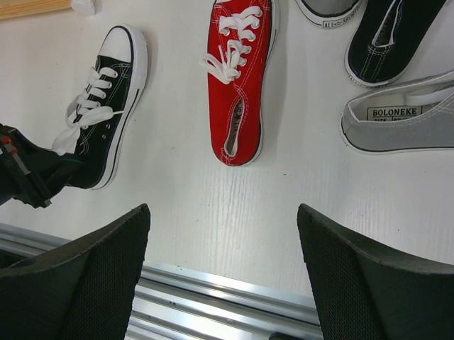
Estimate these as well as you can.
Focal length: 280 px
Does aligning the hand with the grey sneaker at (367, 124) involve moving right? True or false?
true

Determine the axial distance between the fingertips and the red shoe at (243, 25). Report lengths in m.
Still 0.254 meters.

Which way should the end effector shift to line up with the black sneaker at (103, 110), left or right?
It's left for the black sneaker at (103, 110).

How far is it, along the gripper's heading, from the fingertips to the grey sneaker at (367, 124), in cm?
The grey sneaker at (367, 124) is 11.1 centimeters ahead.

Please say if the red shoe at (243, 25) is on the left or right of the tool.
I'd say right.

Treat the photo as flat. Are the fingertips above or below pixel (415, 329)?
The fingertips appear above pixel (415, 329) in the photo.

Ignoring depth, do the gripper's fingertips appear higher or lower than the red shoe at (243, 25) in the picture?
The gripper's fingertips are lower in the picture.

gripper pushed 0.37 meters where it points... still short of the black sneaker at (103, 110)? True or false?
false

